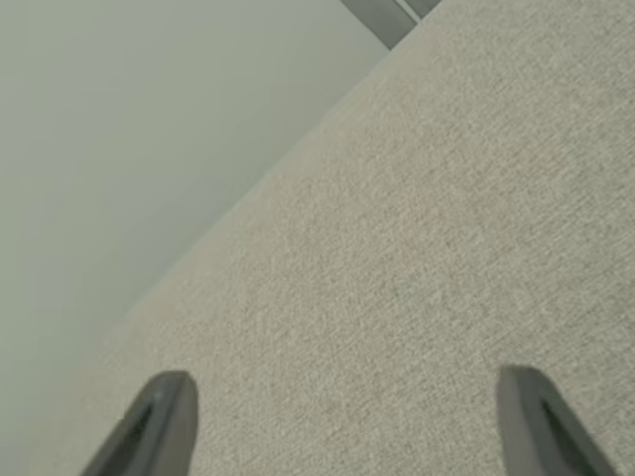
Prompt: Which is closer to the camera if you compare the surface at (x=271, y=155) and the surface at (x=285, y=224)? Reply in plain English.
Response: Comparing the surface at (x=271, y=155) and the surface at (x=285, y=224), the smaller distance from the camera belongs to the surface at (x=285, y=224).

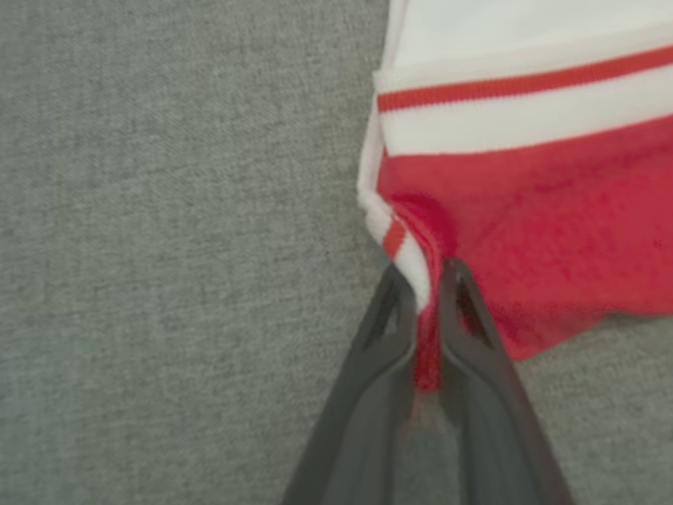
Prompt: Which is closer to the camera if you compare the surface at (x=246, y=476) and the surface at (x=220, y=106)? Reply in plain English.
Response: Comparing the surface at (x=246, y=476) and the surface at (x=220, y=106), the smaller distance from the camera belongs to the surface at (x=246, y=476).

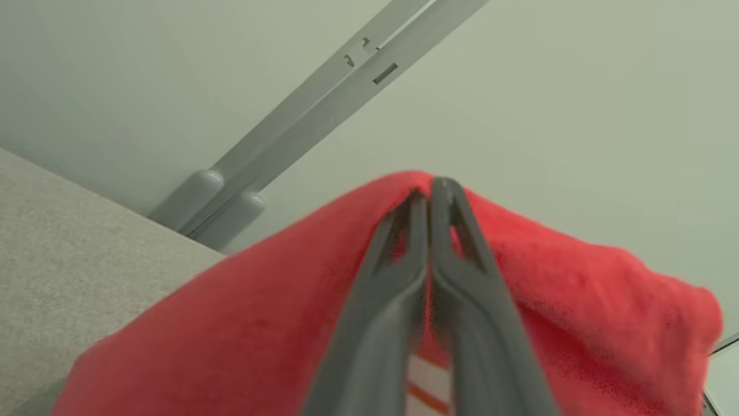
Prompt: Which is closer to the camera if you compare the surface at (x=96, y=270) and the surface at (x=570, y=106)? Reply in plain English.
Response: Comparing the surface at (x=96, y=270) and the surface at (x=570, y=106), the smaller distance from the camera belongs to the surface at (x=96, y=270).

